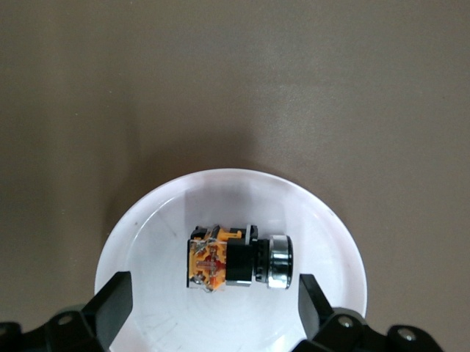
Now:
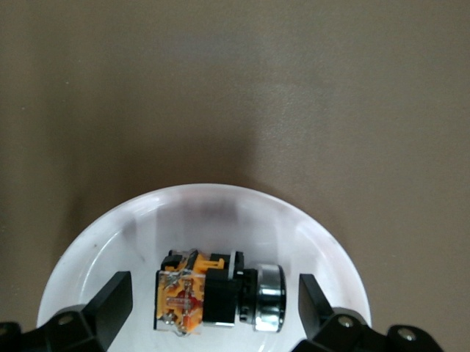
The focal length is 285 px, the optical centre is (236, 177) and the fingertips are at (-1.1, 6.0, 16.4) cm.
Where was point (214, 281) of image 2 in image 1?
[234, 246]
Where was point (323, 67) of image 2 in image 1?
[319, 68]
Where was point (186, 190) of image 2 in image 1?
[207, 175]
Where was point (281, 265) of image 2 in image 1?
[289, 235]
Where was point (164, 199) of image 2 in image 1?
[190, 183]
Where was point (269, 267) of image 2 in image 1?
[279, 237]
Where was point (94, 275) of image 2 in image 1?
[136, 247]
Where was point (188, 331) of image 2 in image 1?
[214, 288]
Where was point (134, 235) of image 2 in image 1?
[166, 214]
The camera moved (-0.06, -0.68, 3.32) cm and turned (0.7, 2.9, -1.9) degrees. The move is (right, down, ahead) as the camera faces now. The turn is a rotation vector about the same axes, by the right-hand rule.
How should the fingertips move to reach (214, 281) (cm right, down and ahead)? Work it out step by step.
Same point in image 1: (234, 246)
Lens distortion: small
Corrected for the turn = (234, 246) rotated by (-0.7, -2.9, 1.9) degrees = (217, 249)
Parallax in y = 249 − 281 = -32 px
Pixels from centre = 249 − 177 = 72 px
Depth = (focal length × move down − pixels from centre × move ahead) ÷ parallax = (285 × (-0.68) − 72 × 3.32) ÷ (-32) = (-193.8 − 239.04) ÷ (-32) = -432.84 ÷ (-32) = 13.5 cm
Right of the camera = (x − centre x) × depth ÷ focal length = (214 − 236) × 13.5 ÷ 285 = -1.0 cm
Down from the camera = (y − centre y) × depth ÷ focal length = (281 − 177) × 13.5 ÷ 285 = 4.9 cm
From the fingertips = (right, down, depth) − fingertips = (-1.0, 4.9, 13.5) − (-1.1, 6.0, 16.4) = (0.1, -1.1, -2.9) cm
Between the fingers? maybe
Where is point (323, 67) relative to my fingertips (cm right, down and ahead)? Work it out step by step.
Same point in image 1: (319, 68)
Lens distortion: small
Corrected for the turn = (319, 68) rotated by (-0.7, -2.9, 1.9) degrees = (307, 76)
Parallax in x = 307 − 323 = -16 px
Pixels from centre = 307 − 236 = 71 px
Depth = (focal length × move right − pixels from centre × move ahead) ÷ parallax = (285 × (-0.06) − 71 × 3.32) ÷ (-16) = (-17.1 − 235.72) ÷ (-16) = -252.82 ÷ (-16) = 15.8 cm
Right of the camera = (x − centre x) × depth ÷ focal length = (323 − 236) × 15.8 ÷ 285 = 4.8 cm
Down from the camera = (y − centre y) × depth ÷ focal length = (67 − 177) × 15.8 ÷ 285 = -6.1 cm
From the fingertips = (right, down, depth) − fingertips = (4.8, -6.1, 15.8) − (-1.1, 6.0, 16.4) = (5.9, -12.1, -0.6) cm
Between the fingers? no
